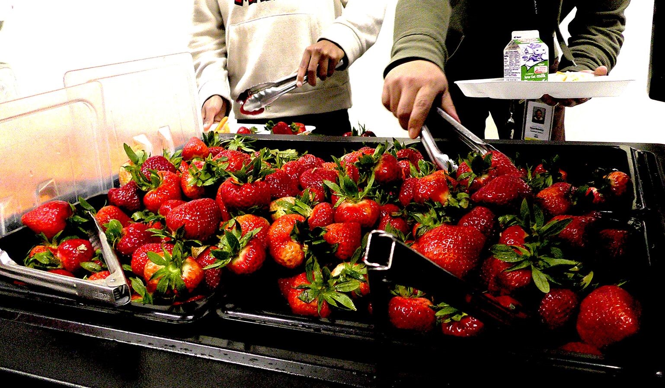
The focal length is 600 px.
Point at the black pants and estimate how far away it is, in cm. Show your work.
Location: (315, 119)
Opposite edges: (239, 119), (350, 122)
Size in pixels = sqrt((350 - 239)**2 + (122 - 119)**2) = 111 px
Real size ~ 27.3 cm
Distance from the camera = focal length * real size / size in pixels = 600 * 27.3 / 111 = 147.6 cm
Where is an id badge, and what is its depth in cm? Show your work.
Location: (537, 121)
Opposite edges: (536, 139), (538, 100)
Size in pixels = sqrt((538 - 536)**2 + (139 - 100)**2) = 39 px
Real size ~ 7.0 cm
Distance from the camera = focal length * real size / size in pixels = 600 * 7.0 / 39 = 107.7 cm
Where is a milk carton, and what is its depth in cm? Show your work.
Location: (526, 58)
Opposite edges: (525, 80), (526, 31)
Size in pixels = sqrt((526 - 525)**2 + (80 - 31)**2) = 49 px
Real size ~ 8.5 cm
Distance from the camera = focal length * real size / size in pixels = 600 * 8.5 / 49 = 104.1 cm
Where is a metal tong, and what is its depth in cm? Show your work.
Location: (270, 91)
Opposite edges: (242, 103), (343, 63)
Size in pixels = sqrt((343 - 242)**2 + (103 - 63)**2) = 109 px
Real size ~ 21.6 cm
Distance from the camera = focal length * real size / size in pixels = 600 * 21.6 / 109 = 118.9 cm
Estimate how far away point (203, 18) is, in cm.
140.6
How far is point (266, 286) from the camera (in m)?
0.63
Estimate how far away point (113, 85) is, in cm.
89.9
